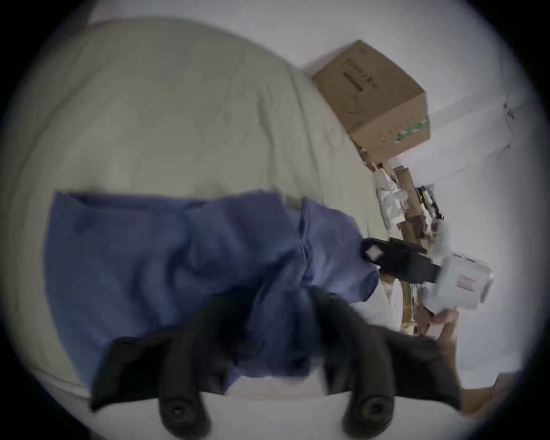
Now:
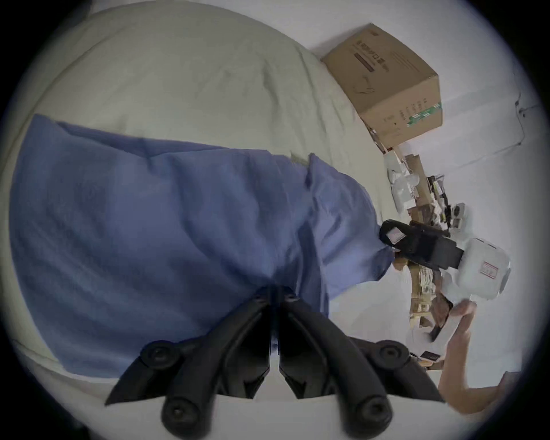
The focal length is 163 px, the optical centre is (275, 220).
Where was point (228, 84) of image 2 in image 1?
[225, 125]
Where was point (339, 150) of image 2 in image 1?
[328, 182]
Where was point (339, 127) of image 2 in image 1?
[329, 156]
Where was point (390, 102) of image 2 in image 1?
[379, 121]
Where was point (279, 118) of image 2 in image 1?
[273, 159]
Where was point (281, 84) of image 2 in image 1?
[275, 117]
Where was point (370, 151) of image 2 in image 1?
[359, 173]
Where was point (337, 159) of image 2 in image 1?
[327, 191]
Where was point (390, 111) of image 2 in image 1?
[379, 130]
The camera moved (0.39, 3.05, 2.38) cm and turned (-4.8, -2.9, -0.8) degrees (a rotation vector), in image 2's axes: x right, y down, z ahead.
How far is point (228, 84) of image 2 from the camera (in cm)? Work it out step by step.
Match in image 1: (225, 125)
Lens distortion: too large to triangulate
Depth ≈ 15.5 cm
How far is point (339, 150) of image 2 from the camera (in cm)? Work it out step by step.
Match in image 1: (328, 182)
Lens distortion: too large to triangulate
Depth ≈ 28.1 cm
